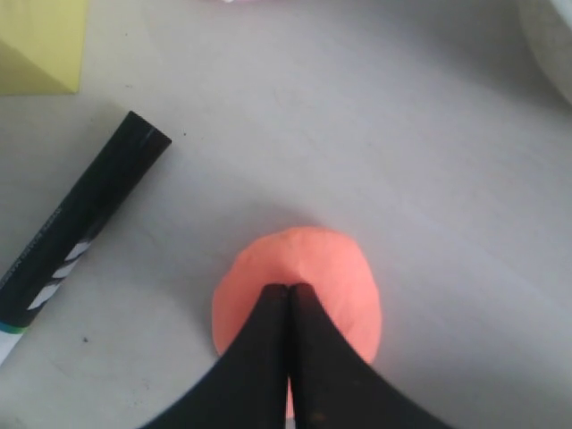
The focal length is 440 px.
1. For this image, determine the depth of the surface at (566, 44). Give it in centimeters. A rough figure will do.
9
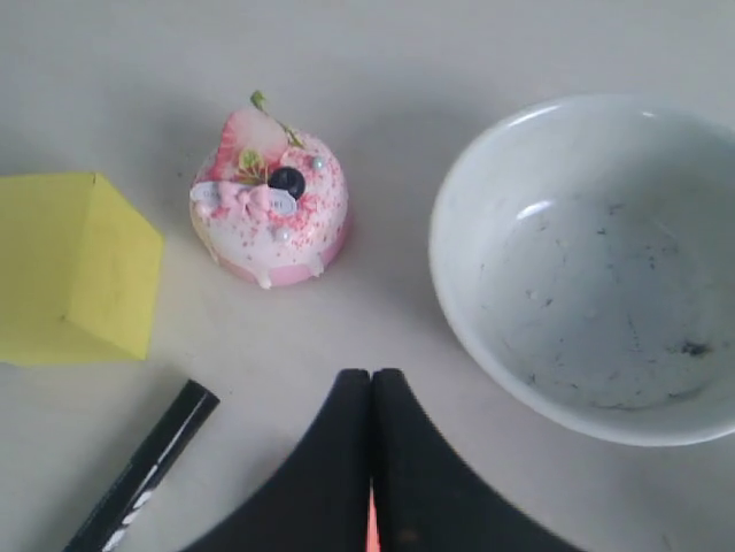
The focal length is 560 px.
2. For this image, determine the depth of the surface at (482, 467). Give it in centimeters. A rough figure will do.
22
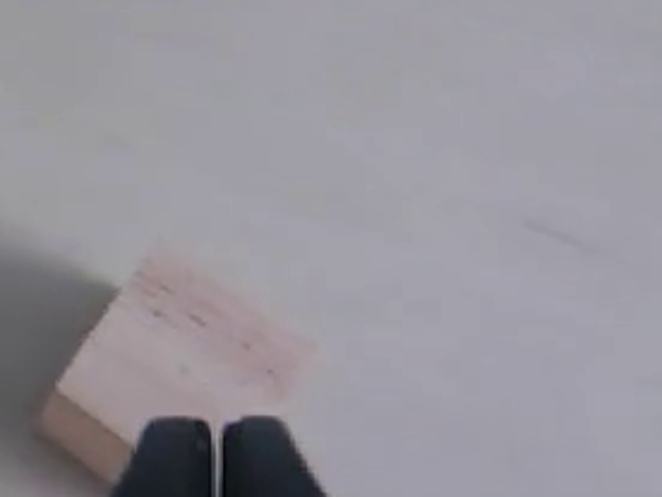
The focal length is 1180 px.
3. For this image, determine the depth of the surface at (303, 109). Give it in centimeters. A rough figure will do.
48
